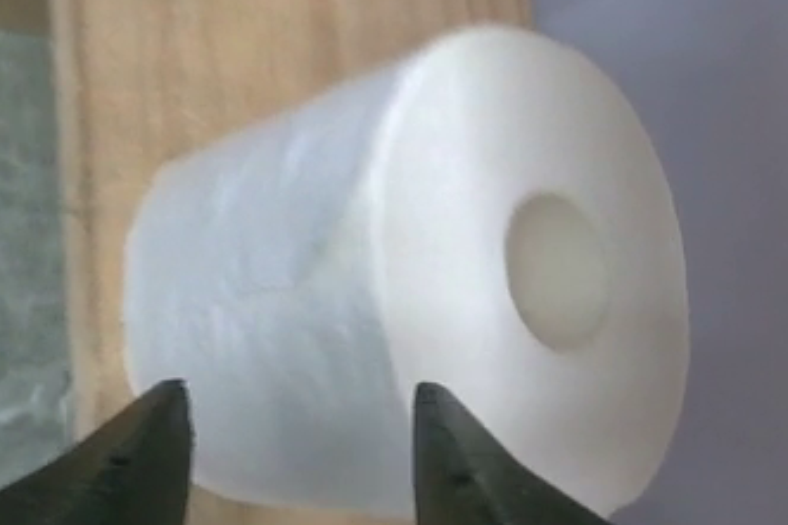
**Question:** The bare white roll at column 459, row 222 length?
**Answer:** 14.2 centimetres.

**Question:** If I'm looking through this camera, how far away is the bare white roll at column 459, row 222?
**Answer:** 19.0 centimetres.

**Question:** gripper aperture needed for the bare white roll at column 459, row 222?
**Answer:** 9.4 centimetres.

